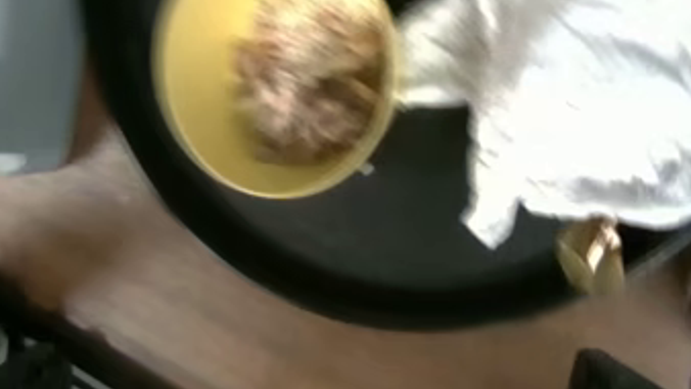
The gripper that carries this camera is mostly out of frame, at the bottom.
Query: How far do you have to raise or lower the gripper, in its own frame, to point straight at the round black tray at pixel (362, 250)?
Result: Down: 12.2 centimeters.
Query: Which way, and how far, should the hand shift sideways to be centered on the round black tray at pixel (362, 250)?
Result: Right: 2.4 centimeters.
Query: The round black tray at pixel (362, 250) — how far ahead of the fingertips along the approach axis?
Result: 21.3 centimeters.
